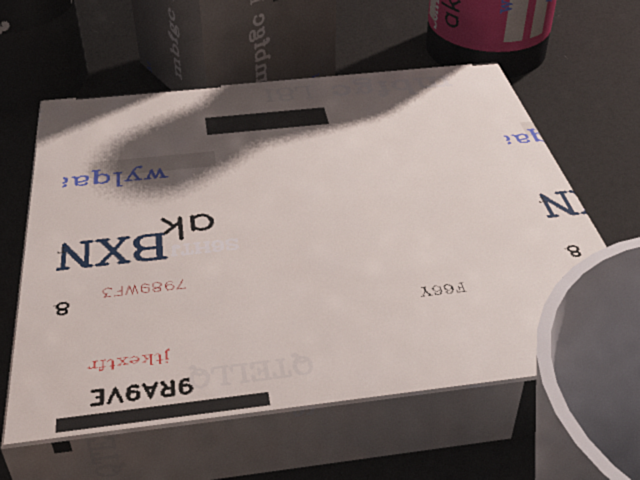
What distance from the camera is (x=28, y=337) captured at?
278 mm

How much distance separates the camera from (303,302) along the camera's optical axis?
28.9 centimetres

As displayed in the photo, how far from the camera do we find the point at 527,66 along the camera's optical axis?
1.457 ft

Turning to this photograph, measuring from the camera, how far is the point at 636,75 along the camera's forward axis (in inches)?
17.56

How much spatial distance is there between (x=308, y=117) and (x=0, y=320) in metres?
0.14

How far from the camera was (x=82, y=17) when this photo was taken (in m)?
0.49

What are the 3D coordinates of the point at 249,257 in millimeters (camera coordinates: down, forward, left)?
(6, 305, 23)

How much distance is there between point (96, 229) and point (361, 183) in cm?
9.6

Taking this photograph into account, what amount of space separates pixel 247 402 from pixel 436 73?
0.624ft

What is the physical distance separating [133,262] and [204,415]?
0.227 ft

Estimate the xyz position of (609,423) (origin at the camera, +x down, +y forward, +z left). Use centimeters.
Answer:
(5.1, 25.3, -8.0)

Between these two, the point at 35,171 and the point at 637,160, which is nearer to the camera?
the point at 35,171

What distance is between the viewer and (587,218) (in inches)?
12.61

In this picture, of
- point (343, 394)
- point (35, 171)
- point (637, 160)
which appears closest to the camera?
point (343, 394)

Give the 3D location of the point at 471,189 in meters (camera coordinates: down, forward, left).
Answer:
(-0.018, 0.332, -0.055)

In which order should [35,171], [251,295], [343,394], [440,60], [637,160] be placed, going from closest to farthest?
[343,394], [251,295], [35,171], [637,160], [440,60]

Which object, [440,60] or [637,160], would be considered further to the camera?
[440,60]

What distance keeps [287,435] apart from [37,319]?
0.09 metres

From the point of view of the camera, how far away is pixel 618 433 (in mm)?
257

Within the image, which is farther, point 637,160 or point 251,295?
point 637,160

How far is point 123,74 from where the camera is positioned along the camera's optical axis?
44.5cm

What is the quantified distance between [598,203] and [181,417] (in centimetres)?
20.2

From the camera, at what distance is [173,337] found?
0.28 meters
